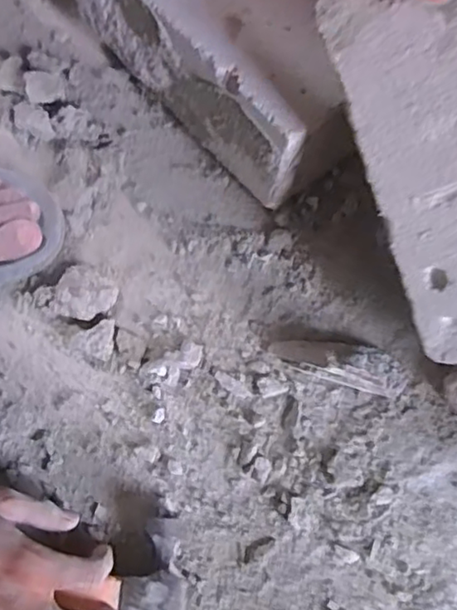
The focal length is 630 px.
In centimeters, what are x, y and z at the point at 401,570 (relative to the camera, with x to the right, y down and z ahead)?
(13.2, 20.6, 48.3)

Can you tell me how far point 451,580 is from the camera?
1.584 feet

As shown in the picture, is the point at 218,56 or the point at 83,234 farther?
the point at 83,234

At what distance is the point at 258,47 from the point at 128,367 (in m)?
0.275

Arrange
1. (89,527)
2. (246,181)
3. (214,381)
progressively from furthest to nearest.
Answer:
(246,181) → (214,381) → (89,527)

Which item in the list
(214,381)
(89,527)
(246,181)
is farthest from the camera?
(246,181)

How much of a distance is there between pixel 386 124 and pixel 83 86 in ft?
1.085

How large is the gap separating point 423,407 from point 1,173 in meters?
0.422

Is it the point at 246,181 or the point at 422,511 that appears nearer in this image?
the point at 422,511

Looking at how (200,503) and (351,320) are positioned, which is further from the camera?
(351,320)

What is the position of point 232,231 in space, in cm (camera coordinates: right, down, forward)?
(0.2, -6.5, 58.9)

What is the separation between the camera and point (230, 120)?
542 millimetres

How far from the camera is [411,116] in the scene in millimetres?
433

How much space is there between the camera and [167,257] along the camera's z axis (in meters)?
0.576

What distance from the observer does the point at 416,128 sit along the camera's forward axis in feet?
1.426

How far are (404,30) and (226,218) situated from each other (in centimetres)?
22.6

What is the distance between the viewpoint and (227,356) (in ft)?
1.775

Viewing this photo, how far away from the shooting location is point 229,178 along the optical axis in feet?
1.990

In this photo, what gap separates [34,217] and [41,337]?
0.107 metres

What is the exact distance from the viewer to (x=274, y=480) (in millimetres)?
502

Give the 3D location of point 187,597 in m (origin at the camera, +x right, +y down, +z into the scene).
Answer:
(-0.031, 0.225, 0.462)

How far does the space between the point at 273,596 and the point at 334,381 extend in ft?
0.589

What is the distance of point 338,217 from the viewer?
59.5 centimetres
